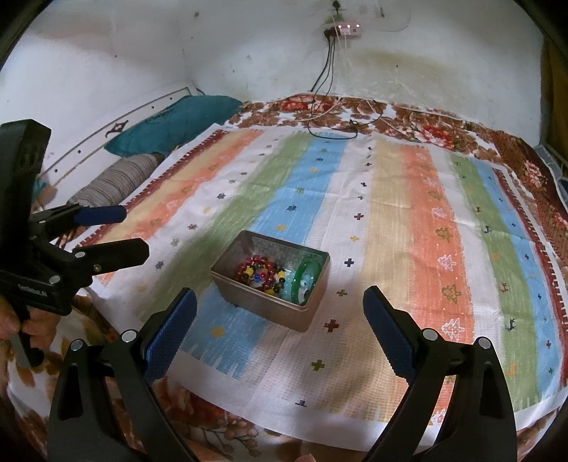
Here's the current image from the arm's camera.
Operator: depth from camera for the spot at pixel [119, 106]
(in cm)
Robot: 73.4 cm
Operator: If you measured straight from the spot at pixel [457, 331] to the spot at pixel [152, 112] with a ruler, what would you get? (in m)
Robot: 1.442 m
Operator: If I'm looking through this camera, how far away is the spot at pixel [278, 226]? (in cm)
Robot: 43.0 cm
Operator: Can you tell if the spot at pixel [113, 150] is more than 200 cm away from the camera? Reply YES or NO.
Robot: NO
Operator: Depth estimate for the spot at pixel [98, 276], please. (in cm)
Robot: 35.0 cm
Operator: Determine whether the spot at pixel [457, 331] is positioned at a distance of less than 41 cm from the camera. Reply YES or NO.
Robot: YES
